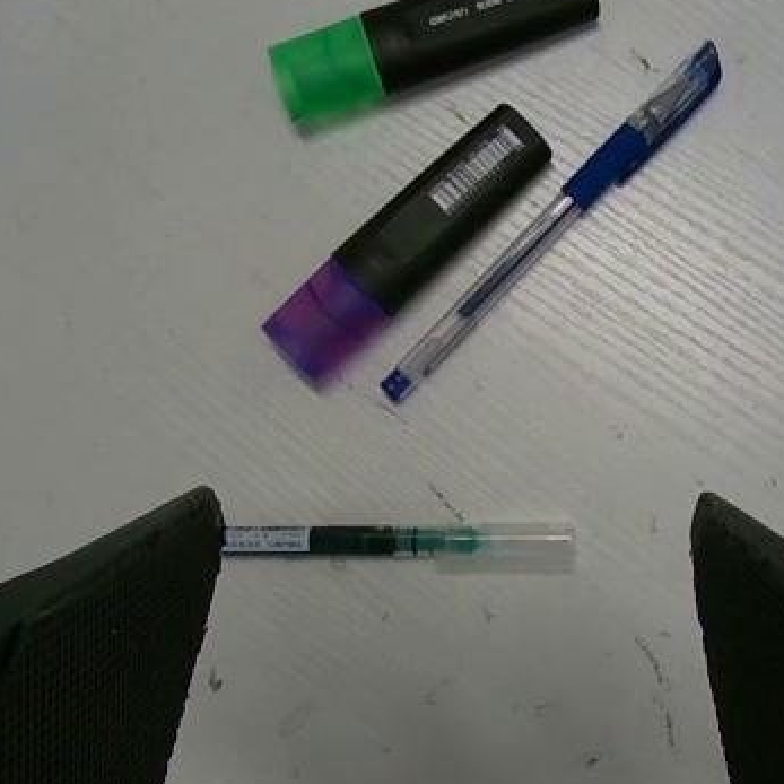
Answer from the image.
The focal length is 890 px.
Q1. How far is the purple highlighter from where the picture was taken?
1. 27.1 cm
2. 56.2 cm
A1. 1

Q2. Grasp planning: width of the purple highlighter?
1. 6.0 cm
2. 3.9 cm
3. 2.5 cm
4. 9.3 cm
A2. 3

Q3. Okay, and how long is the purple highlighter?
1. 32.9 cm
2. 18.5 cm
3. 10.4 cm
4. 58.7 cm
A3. 3

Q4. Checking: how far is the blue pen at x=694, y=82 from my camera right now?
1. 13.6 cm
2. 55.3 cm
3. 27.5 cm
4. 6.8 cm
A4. 3

